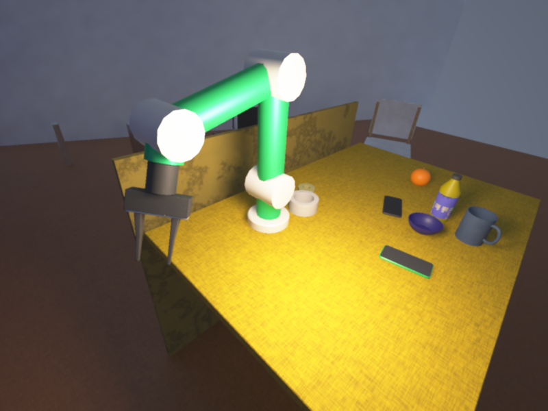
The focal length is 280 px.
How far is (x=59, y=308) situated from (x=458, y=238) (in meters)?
1.986

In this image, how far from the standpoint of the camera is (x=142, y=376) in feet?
4.195

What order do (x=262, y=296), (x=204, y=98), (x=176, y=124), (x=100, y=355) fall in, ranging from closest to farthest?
(x=176, y=124) → (x=204, y=98) → (x=262, y=296) → (x=100, y=355)

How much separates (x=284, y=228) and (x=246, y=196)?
248 mm

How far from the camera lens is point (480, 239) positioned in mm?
893

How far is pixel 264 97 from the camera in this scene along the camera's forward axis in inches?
27.00

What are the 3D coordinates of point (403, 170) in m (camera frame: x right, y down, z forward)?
(0.652, -0.174, 1.386)

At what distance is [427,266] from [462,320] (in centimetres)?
16.9

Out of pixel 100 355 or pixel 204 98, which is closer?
pixel 204 98

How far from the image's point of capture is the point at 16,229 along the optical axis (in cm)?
209.2

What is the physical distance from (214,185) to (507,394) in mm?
1656

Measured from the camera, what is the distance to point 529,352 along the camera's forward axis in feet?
4.840

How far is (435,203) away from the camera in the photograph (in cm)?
101.4

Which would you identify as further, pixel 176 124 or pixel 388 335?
pixel 388 335

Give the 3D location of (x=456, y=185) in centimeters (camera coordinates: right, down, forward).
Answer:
(62.8, -6.7, 94.9)

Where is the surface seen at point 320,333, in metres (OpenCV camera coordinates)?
(0.104, 0.287, 0.620)

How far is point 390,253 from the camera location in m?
0.847

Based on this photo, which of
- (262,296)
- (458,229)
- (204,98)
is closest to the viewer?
(204,98)

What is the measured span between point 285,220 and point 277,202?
0.093m

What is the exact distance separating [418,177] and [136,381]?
156.7cm

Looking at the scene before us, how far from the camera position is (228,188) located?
3.825 ft

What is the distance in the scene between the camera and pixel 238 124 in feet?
7.217

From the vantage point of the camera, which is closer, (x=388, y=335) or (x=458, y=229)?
(x=388, y=335)
